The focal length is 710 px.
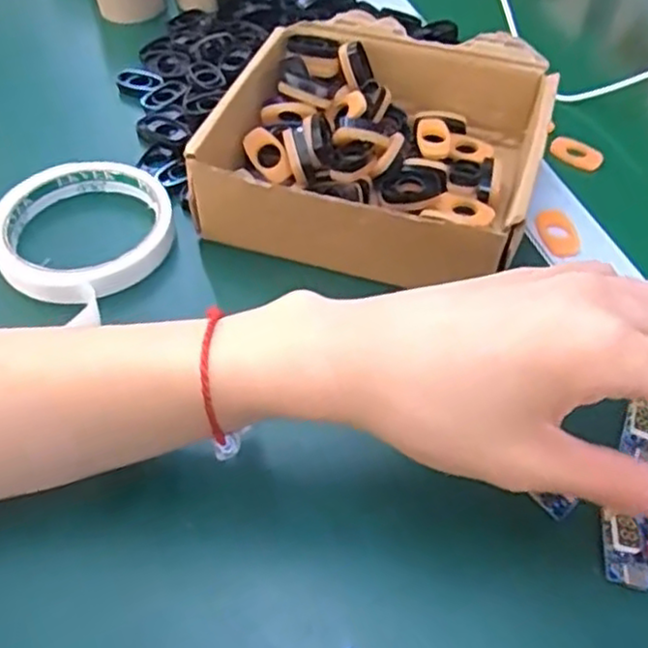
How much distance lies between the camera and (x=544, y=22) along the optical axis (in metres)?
2.204

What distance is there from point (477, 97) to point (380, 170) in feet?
0.286

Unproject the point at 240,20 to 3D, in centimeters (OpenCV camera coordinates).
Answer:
(-6.0, -21.8, 50.3)

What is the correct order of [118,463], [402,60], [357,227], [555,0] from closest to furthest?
[118,463], [357,227], [402,60], [555,0]

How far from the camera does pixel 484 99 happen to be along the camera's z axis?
423 millimetres

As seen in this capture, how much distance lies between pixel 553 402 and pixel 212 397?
109 mm

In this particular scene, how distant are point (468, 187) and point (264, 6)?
0.802ft

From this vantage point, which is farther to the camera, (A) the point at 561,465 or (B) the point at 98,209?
(B) the point at 98,209

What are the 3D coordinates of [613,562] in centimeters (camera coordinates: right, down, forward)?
(11.1, 9.1, 27.1)

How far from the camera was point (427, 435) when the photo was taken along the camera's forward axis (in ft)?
0.750

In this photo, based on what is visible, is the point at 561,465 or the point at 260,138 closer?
the point at 561,465

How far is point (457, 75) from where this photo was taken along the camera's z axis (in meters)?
0.415

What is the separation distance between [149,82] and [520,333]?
0.346 m

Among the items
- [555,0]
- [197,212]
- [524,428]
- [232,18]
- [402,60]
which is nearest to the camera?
[524,428]

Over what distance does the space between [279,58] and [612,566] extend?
316 millimetres

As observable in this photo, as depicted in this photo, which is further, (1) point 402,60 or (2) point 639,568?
(1) point 402,60

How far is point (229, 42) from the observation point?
479 millimetres

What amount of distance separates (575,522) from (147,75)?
1.230 ft

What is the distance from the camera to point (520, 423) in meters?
0.222

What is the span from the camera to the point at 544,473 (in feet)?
0.759

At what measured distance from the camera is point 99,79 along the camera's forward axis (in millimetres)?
528

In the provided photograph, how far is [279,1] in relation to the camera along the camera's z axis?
1.733 ft

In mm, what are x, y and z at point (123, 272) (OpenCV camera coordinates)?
(-100, -26, 354)
